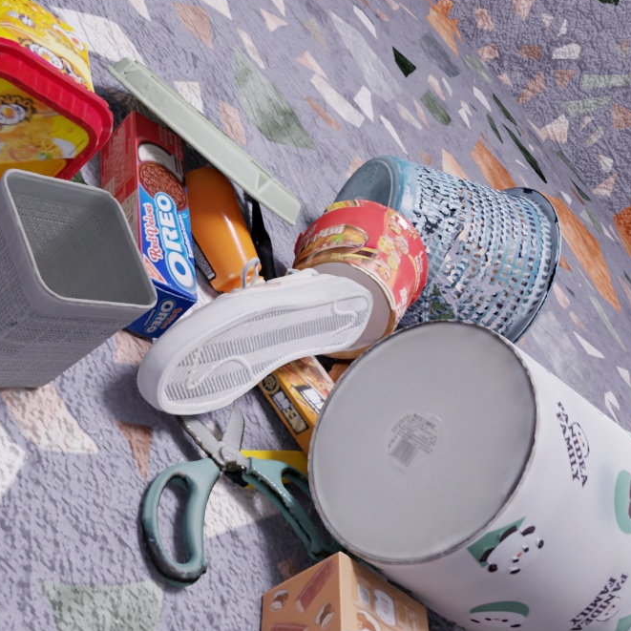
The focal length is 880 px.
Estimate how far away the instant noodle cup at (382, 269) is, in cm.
85.6
